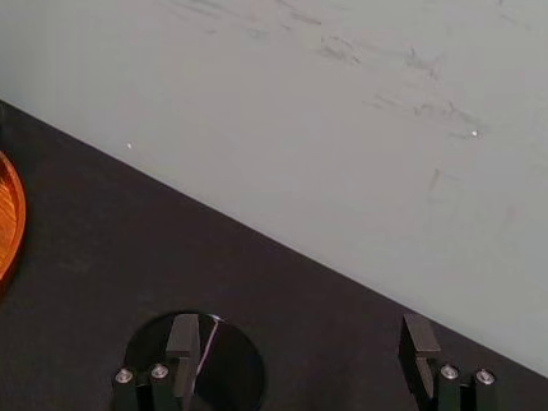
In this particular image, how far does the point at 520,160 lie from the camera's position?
370mm

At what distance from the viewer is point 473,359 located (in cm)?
40.1

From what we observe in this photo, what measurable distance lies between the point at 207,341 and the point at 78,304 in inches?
3.90

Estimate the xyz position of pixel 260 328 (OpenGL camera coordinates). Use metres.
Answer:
(-0.009, -0.084, -0.348)

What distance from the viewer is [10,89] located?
483 millimetres

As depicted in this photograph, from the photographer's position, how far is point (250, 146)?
430 mm

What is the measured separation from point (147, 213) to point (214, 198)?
71 millimetres

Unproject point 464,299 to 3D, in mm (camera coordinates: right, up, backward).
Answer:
(161, -79, -425)

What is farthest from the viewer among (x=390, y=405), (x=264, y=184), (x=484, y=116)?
(x=264, y=184)

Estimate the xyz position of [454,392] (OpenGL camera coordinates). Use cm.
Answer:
(5.3, -5.5, -15.0)

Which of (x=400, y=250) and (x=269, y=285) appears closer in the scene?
(x=269, y=285)

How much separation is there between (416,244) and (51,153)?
322mm

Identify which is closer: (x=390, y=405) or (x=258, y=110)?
(x=390, y=405)

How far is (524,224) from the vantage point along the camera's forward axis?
0.387m

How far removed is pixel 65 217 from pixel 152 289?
9.1 cm

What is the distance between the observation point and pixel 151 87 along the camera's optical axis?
437 mm

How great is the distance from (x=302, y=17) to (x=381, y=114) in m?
0.096

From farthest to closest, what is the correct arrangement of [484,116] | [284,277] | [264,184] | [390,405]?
[264,184] > [284,277] > [484,116] > [390,405]

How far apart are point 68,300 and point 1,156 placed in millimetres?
137

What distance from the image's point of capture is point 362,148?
0.402 metres

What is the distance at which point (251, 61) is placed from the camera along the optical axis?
403 mm

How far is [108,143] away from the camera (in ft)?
1.551

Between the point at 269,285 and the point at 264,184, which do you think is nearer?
the point at 269,285
